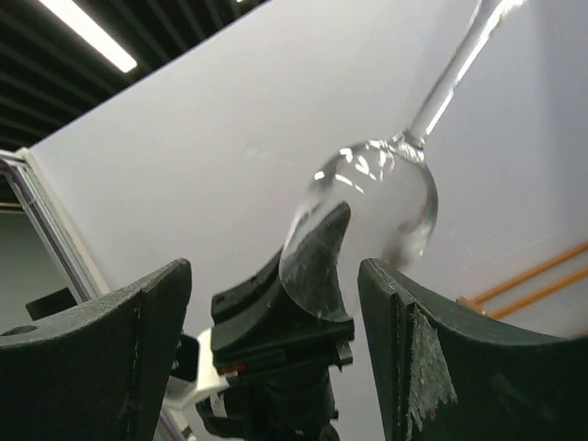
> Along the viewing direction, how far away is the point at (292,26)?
65.2 centimeters
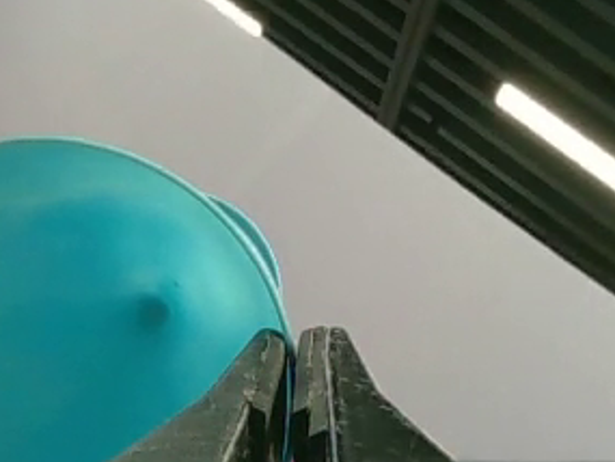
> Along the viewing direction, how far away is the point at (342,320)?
77.4 centimeters
